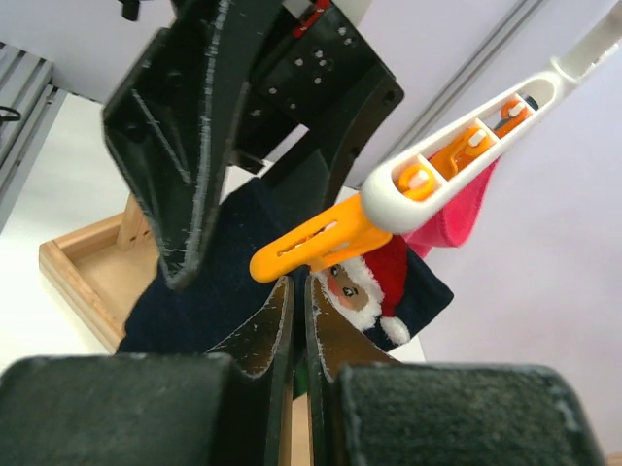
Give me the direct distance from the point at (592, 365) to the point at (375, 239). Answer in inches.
Roughly 20.5 in.
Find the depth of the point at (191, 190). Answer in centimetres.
Roughly 13.6 cm.
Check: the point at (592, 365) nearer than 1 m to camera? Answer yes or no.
Yes.
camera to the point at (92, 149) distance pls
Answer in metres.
Roughly 0.631 m.
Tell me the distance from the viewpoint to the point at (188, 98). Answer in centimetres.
Roughly 15.1 cm.
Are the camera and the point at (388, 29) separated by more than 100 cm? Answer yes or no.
No.
